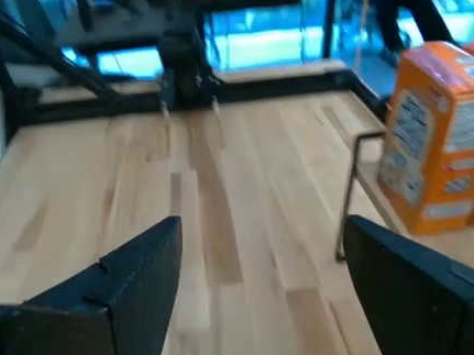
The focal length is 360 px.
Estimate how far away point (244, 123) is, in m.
0.713
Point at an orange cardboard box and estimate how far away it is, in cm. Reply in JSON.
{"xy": [454, 98], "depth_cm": 20.4}
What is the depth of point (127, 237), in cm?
48.6
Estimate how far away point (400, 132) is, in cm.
26.9
